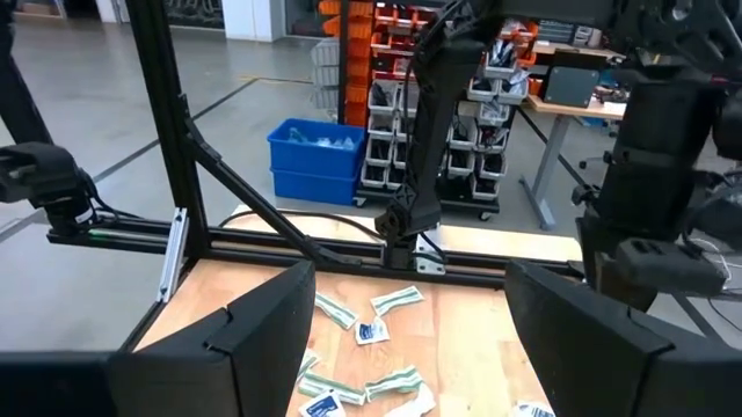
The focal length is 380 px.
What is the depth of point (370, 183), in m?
2.449
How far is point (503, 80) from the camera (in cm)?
209.4
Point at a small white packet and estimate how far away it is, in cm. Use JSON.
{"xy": [372, 334], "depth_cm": 56.2}
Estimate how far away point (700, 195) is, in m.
0.291
